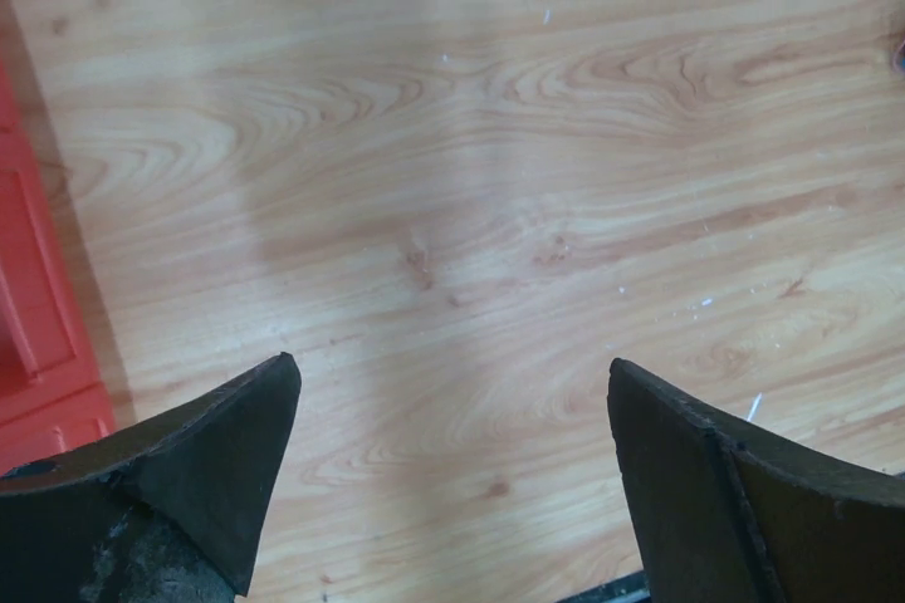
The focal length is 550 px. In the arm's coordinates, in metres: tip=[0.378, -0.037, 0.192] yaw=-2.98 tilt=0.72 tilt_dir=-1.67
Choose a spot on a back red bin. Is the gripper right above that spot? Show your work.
Back red bin: at (10, 398)
Where the gripper would land: (383, 274)
Gap right in the picture ≈ -0.170 m
Gap up in the picture ≈ -0.042 m
Picture right, in the arm's axes = (cos(yaw), sin(yaw)) = (cos(-2.98), sin(-2.98)) = (-0.987, -0.161)
Picture up, in the arm's axes = (-sin(yaw), cos(yaw)) = (0.161, -0.987)
Move = gap right · picture right + gap up · picture up = -0.170 · (-0.987, -0.161) + (-0.042) · (0.161, -0.987) = (0.161, 0.069) m
Target = tip + move = (0.378, -0.037) + (0.161, 0.069) = (0.539, 0.032) m
Length of the move = √(0.161² + 0.069²) = 0.175 m
Lined up (within 0.02 m)? 0.175 ≥ 0.02, so no
